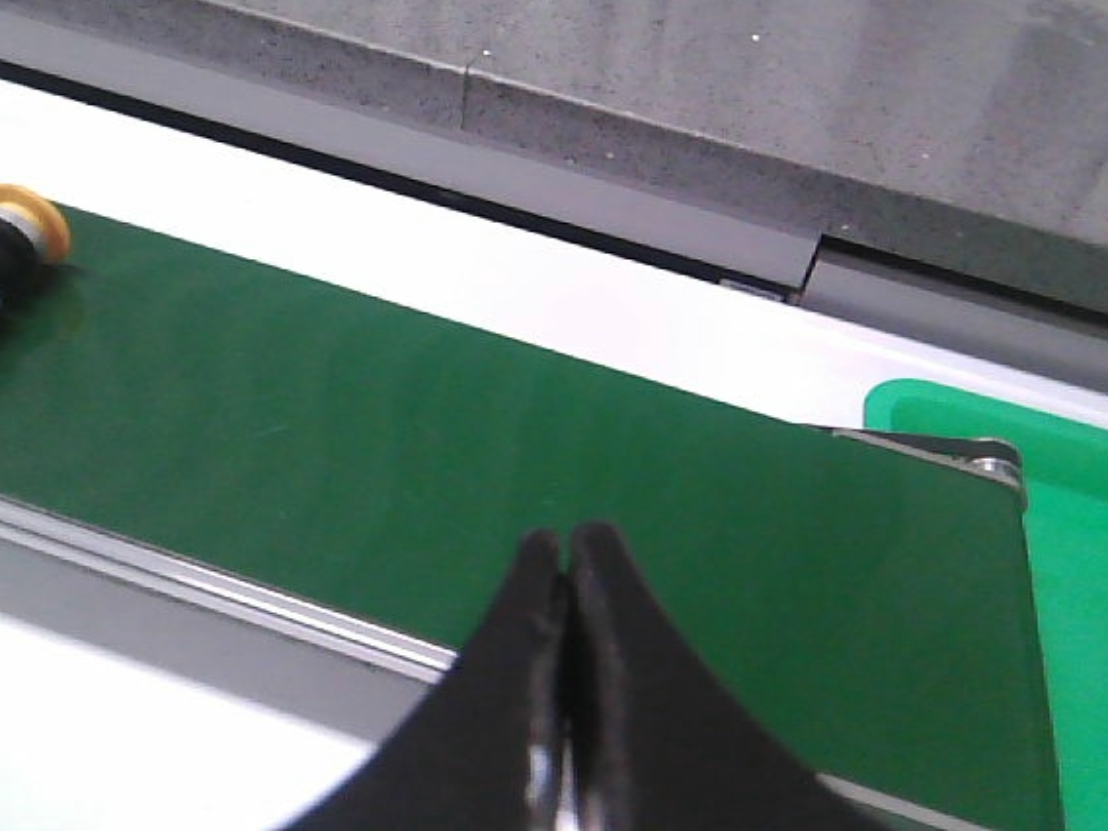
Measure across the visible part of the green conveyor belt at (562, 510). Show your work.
Physical size ~ 38.8 cm
Endpoints: (9, 326), (1040, 670)
Size in pixels = sqrt((1040 - 9)**2 + (670 - 326)**2) = 1087 px
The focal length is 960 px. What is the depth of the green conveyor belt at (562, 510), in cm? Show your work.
Distance from the camera = focal length * physical size / size in pixels = 960 * 38.8 / 1087 = 34.3 cm
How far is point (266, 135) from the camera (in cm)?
60.8
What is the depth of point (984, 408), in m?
0.484
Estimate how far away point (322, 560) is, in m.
0.309
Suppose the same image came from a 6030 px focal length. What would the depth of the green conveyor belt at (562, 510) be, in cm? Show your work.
Distance from the camera = focal length * physical size / size in pixels = 6030 * 38.8 / 1087 = 215.2 cm
